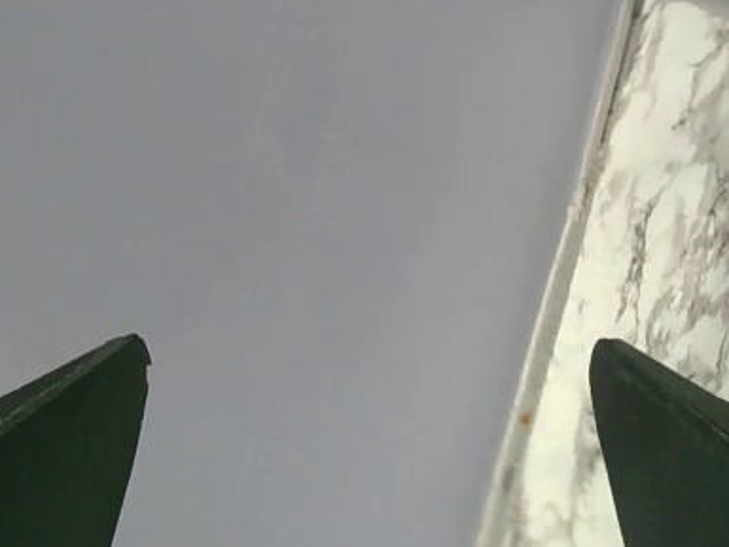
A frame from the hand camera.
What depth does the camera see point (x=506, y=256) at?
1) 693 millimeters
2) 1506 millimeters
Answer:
1
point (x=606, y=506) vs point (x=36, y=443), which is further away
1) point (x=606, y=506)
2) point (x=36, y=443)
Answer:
1
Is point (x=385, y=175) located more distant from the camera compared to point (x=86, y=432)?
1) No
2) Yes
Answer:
2
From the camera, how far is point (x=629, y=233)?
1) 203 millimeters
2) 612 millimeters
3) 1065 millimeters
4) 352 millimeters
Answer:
2
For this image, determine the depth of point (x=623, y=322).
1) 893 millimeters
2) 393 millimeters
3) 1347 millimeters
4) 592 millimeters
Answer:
4
